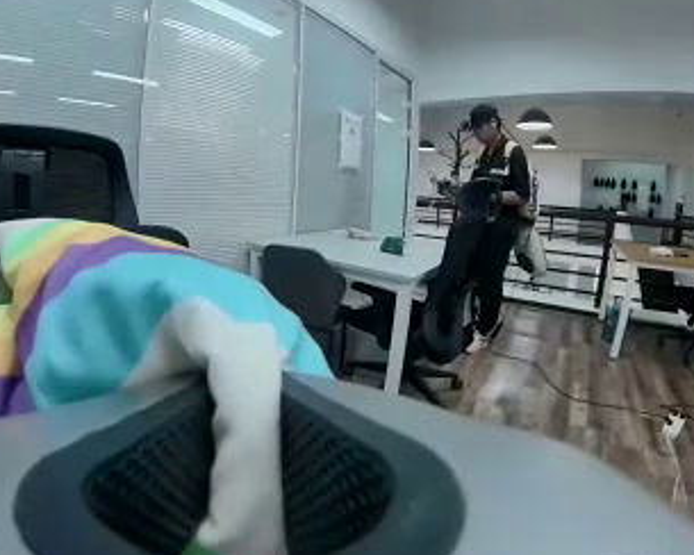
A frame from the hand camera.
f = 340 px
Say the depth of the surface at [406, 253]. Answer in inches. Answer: 76.0 in.
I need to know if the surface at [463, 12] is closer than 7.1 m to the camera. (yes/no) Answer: Yes.
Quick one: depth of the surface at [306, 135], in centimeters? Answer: 218.4 cm.
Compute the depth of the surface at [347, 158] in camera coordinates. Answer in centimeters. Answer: 267.8 cm.
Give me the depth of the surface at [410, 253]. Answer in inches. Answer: 76.5 in.
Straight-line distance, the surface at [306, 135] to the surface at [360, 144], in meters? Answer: 0.767 m.
